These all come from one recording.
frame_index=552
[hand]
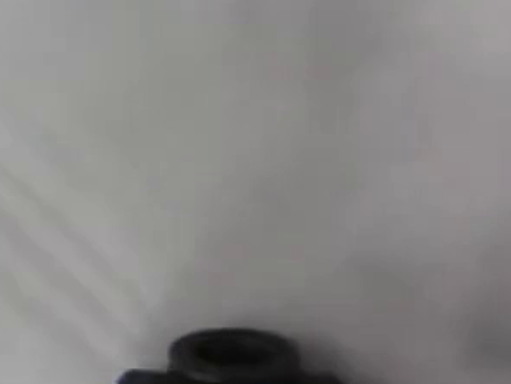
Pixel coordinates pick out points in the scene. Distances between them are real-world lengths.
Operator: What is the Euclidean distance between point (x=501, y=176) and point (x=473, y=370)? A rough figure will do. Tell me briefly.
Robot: Around 3 cm, point to point.
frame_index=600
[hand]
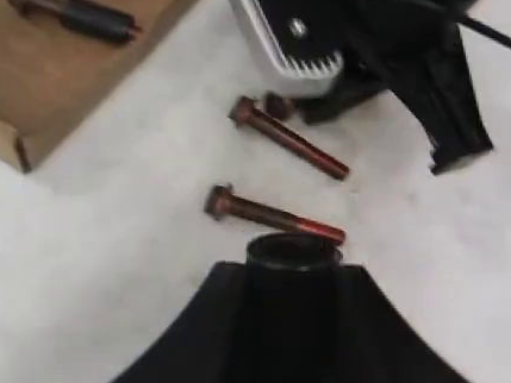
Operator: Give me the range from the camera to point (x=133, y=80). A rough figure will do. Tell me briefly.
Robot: About 32 cm from the camera.
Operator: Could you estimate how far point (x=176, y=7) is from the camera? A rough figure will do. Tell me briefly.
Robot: Maybe 32 cm.
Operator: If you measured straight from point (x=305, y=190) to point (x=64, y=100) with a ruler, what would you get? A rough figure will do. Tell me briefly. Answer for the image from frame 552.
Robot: I get 4 cm.
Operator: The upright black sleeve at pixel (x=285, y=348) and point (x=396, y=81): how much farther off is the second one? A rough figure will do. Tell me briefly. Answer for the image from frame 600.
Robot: About 13 cm.
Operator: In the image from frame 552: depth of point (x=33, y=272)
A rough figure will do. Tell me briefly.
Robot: Maybe 13 cm.
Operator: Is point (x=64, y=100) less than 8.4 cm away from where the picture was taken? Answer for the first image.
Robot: No
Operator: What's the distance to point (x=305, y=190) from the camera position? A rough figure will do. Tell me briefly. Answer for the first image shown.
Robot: 12 cm or so.
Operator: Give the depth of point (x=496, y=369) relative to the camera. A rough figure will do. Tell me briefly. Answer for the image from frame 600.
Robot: Approximately 30 cm.
